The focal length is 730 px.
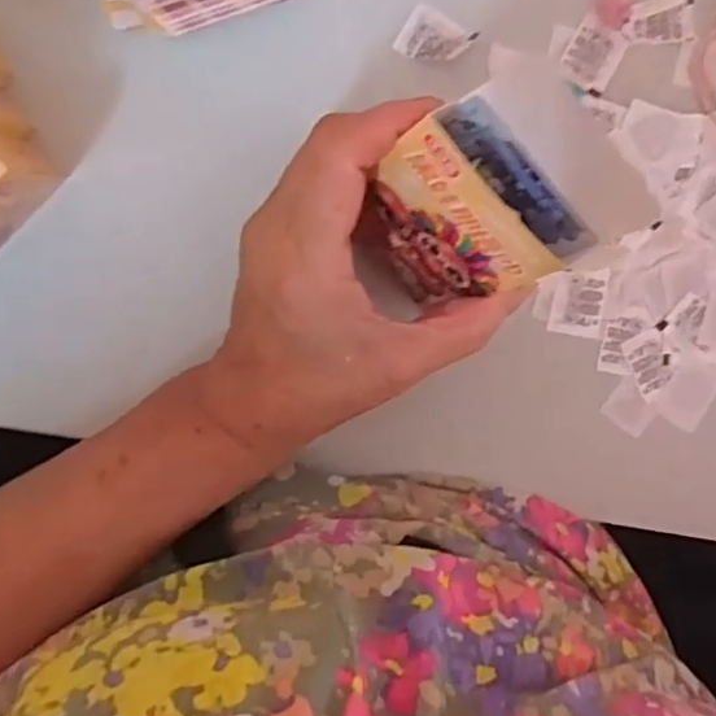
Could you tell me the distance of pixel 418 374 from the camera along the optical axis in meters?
0.266

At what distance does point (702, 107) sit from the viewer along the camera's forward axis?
0.310 metres

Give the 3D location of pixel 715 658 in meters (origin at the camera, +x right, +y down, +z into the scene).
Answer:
(0.244, 0.203, 0.493)

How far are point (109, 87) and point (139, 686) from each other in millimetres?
236

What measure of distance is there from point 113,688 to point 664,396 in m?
0.250

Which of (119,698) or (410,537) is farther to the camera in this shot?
(410,537)

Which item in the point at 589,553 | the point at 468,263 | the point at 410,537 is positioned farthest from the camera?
the point at 589,553

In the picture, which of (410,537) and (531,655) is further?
(410,537)

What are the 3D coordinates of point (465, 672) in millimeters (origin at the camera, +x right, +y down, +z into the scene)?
(36, 104, 247)

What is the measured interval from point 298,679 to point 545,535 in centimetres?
14.5

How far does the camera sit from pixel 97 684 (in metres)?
0.211

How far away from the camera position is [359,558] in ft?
0.885

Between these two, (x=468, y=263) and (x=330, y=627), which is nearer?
(x=330, y=627)

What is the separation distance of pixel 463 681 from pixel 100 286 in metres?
0.213

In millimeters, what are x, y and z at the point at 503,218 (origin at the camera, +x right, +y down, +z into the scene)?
(48, -45, 231)

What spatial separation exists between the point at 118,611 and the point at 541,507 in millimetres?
177

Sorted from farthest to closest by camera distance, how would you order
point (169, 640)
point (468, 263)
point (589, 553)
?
point (589, 553) → point (468, 263) → point (169, 640)

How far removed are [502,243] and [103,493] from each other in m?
0.166

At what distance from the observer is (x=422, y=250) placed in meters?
0.273

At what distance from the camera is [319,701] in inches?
8.11

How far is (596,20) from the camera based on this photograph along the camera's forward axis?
30.6 centimetres

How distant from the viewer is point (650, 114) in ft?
1.004

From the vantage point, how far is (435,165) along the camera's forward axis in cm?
22.8
